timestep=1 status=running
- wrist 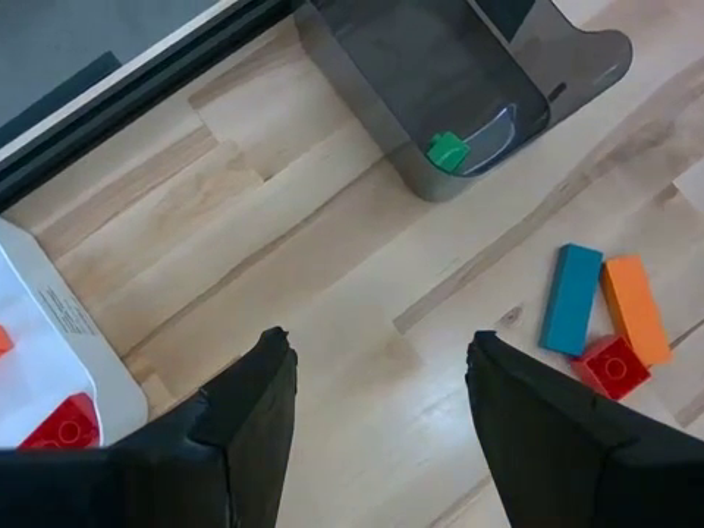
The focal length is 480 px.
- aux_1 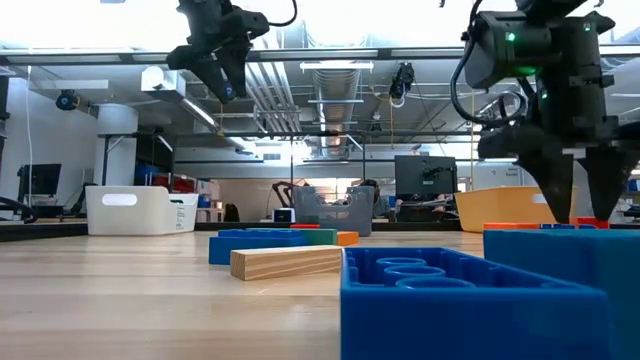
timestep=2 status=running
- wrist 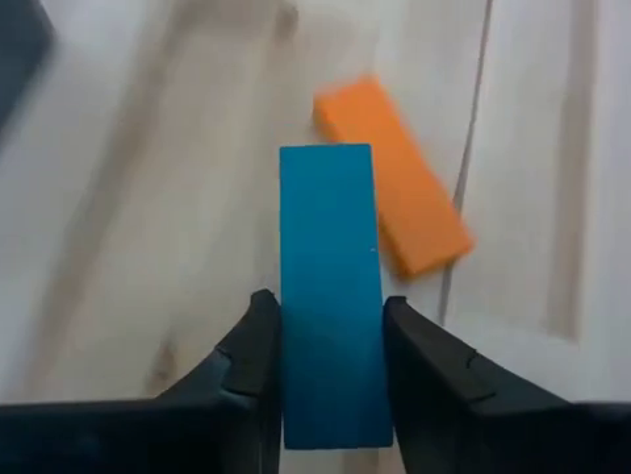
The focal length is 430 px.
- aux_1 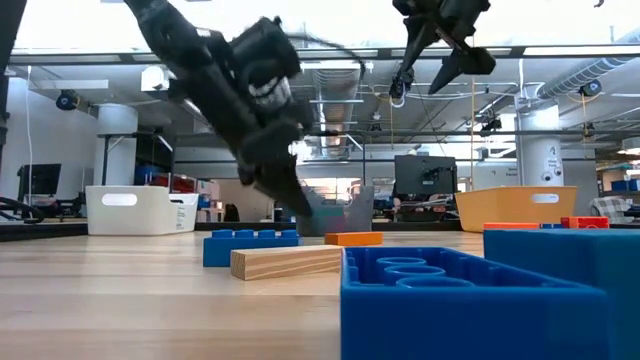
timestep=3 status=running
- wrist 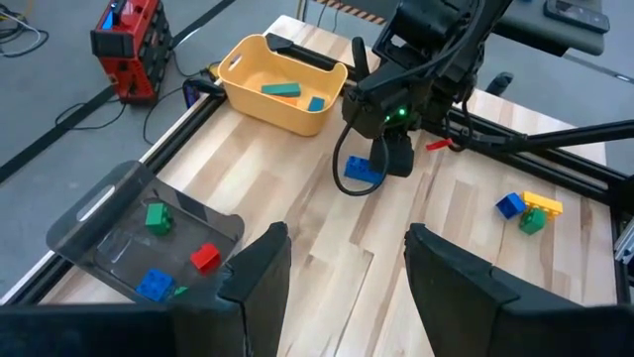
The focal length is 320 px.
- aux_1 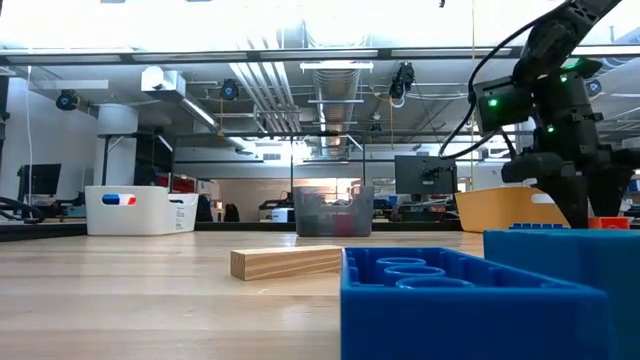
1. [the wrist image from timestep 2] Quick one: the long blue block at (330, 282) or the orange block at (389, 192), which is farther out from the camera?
orange block
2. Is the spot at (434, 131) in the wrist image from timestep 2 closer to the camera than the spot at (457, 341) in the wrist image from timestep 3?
no
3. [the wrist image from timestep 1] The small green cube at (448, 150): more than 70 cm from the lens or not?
no
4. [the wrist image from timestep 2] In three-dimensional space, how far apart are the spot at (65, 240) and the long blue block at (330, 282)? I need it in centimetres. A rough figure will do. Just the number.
10
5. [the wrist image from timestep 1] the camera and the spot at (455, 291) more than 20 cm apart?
yes
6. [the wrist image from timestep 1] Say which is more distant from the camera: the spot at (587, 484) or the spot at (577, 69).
spot at (577, 69)
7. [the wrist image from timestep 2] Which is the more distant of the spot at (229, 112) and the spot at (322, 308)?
spot at (229, 112)
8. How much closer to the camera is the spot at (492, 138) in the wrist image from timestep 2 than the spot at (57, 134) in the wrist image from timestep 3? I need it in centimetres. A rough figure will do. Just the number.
136
